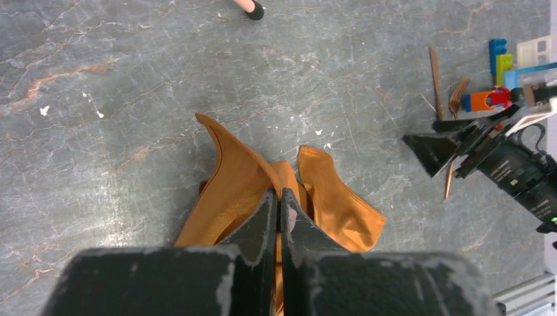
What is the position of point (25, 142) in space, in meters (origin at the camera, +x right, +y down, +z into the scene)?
(-0.252, -0.016, 0.276)

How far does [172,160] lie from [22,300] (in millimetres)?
197

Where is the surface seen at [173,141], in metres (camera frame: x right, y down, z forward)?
(-0.128, -0.020, 0.329)

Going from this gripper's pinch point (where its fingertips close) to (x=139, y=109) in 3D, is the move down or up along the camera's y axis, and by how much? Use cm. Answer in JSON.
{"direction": "up", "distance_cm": 7.3}

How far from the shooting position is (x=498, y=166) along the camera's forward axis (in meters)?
0.351

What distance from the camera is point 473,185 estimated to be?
0.546m

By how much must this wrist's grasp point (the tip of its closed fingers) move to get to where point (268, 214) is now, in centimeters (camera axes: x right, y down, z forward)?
(-0.3, 0.2, -4.5)

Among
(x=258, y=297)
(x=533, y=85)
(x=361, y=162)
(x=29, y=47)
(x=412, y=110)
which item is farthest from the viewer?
(x=412, y=110)

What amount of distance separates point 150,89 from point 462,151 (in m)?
0.378

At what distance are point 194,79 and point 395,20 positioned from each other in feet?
1.082

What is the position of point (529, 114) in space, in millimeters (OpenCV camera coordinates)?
(288, -51, 329)

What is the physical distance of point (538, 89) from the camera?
0.310 meters

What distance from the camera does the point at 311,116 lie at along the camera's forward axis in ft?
1.307

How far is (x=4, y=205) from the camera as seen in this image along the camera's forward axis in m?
0.272

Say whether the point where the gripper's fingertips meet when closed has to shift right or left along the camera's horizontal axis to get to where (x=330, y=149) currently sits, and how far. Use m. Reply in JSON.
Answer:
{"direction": "right", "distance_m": 0.070}

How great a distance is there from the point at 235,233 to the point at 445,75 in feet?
1.771

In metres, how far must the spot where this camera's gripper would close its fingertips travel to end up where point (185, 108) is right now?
0.229

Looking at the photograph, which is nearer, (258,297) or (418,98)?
(258,297)

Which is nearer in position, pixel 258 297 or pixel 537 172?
pixel 258 297

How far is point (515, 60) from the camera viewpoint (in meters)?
0.569

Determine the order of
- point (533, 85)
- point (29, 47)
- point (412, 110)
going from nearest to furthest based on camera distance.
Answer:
point (29, 47) → point (533, 85) → point (412, 110)

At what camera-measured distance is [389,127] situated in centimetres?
45.6

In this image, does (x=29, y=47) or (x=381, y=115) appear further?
(x=381, y=115)

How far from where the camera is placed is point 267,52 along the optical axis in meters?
0.368

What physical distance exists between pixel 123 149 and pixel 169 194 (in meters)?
0.071

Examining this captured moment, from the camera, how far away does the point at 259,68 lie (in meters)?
0.365

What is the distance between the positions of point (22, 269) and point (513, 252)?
0.835 metres
